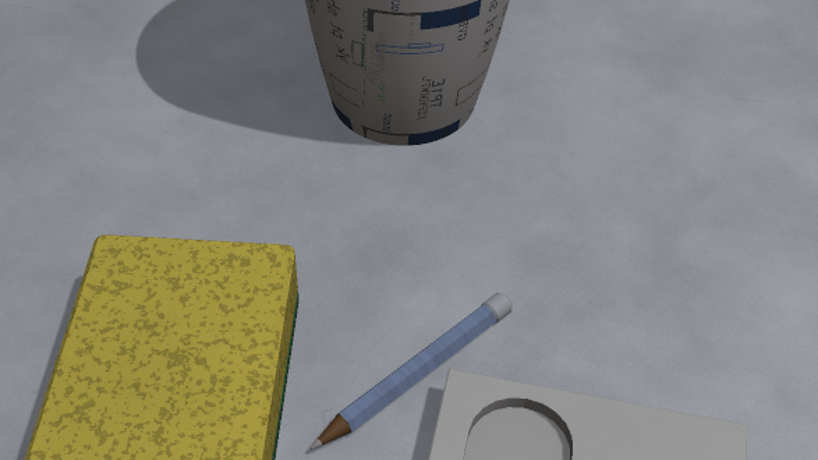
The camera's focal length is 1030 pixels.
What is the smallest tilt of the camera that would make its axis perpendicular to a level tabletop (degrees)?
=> approximately 43 degrees
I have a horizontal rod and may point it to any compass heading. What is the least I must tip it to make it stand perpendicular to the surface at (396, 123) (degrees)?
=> approximately 12 degrees
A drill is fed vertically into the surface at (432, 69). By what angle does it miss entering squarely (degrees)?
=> approximately 82 degrees
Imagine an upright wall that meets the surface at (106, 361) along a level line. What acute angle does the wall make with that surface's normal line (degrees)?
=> approximately 0 degrees
